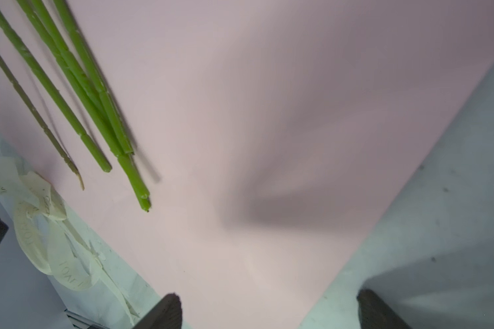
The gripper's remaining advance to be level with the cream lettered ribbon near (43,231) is 8 in.
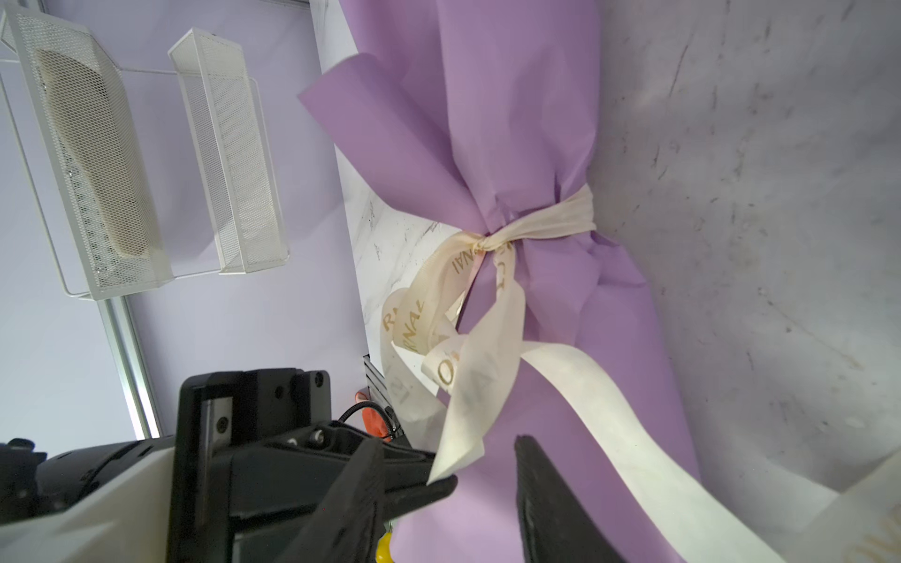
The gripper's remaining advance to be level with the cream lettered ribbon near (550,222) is 3 in.
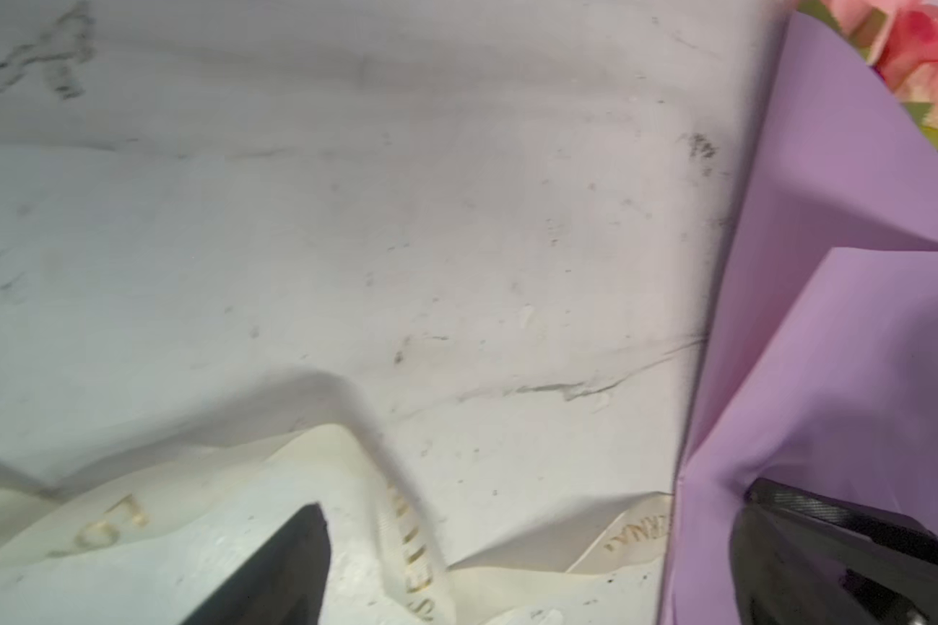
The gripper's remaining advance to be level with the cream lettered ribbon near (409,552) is 2 in.
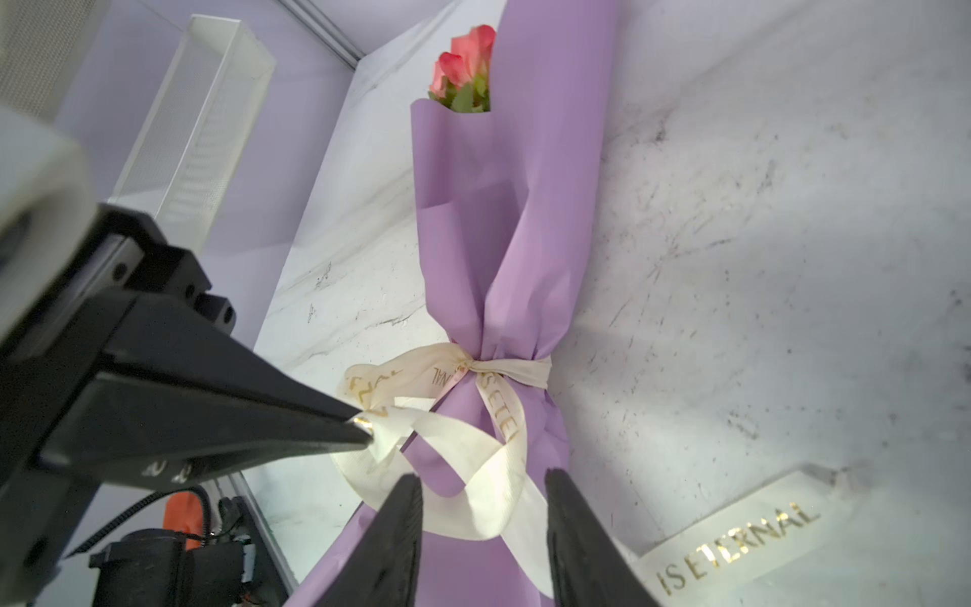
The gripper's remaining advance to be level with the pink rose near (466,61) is 12 in.
